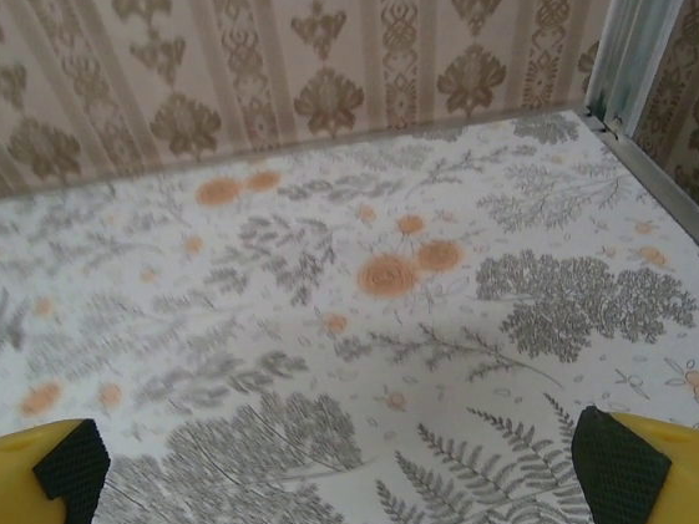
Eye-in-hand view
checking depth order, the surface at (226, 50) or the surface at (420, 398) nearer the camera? The surface at (420, 398)
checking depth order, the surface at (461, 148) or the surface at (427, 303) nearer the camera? The surface at (427, 303)
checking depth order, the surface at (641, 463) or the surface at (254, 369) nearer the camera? The surface at (641, 463)
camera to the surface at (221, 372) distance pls 11.9 inches
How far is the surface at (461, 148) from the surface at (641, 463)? 15.5 inches
